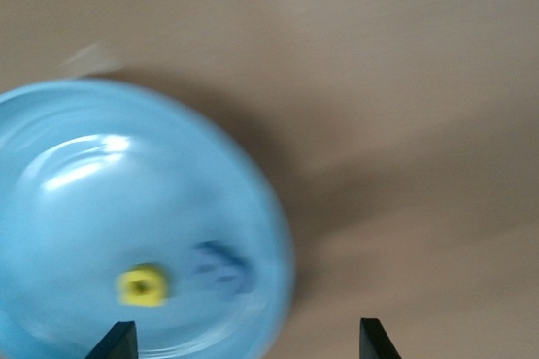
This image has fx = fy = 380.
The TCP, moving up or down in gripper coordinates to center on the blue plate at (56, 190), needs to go 5.4 cm up.
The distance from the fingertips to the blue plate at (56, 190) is 13.6 cm.
